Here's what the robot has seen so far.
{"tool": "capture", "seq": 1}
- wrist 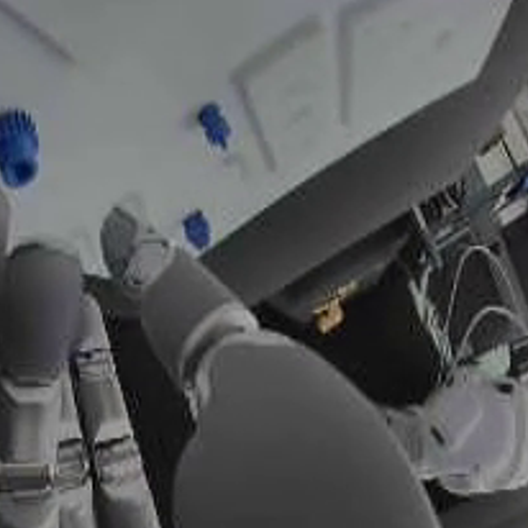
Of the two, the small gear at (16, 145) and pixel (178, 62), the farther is pixel (178, 62).
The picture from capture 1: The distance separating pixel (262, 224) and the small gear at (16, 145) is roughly 31.1 centimetres.
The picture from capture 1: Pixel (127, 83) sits 15.2 centimetres from the camera.
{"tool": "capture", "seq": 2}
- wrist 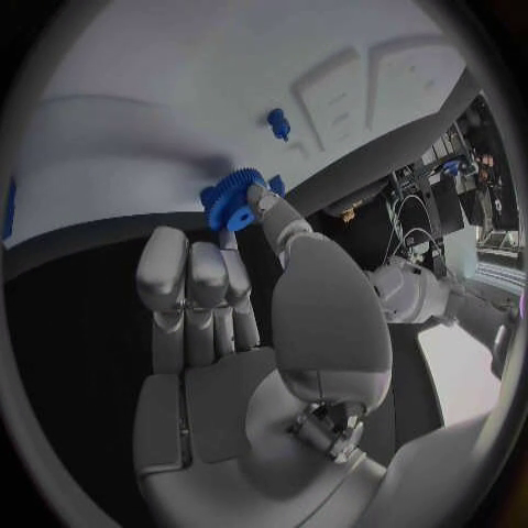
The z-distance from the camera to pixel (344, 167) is 26.5 centimetres.
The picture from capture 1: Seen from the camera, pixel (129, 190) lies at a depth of 21.5 centimetres.
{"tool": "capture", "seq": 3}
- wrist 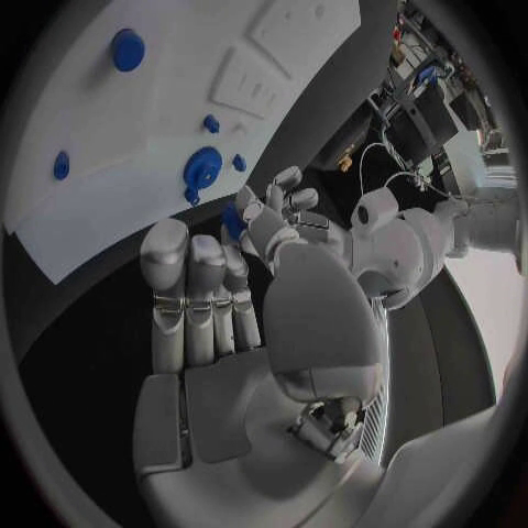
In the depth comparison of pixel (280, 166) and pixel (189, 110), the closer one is pixel (189, 110).
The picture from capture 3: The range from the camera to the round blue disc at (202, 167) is 17.6 centimetres.
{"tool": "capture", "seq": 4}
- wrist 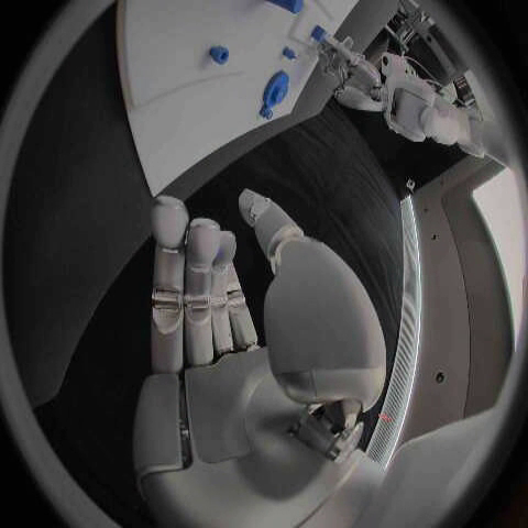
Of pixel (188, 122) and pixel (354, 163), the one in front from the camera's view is pixel (188, 122).
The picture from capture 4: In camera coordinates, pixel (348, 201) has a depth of 114.1 centimetres.
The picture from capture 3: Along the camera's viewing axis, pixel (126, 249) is 18.7 centimetres out.
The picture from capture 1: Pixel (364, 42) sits 21.4 centimetres from the camera.
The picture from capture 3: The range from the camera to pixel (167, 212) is 20.7 centimetres.
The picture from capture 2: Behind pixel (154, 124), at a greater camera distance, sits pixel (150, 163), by 2.3 centimetres.
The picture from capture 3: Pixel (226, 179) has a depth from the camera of 27.1 centimetres.
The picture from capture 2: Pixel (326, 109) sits 10.0 centimetres from the camera.
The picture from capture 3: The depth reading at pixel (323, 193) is 233.4 centimetres.
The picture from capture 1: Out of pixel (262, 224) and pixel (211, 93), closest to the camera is pixel (211, 93).
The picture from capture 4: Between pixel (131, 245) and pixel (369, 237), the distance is 161.3 centimetres.
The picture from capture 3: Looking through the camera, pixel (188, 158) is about 16.3 centimetres away.
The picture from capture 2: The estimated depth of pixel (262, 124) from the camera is 10.4 centimetres.
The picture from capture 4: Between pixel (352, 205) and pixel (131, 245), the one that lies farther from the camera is pixel (352, 205).
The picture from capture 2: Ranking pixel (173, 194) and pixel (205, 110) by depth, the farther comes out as pixel (173, 194).
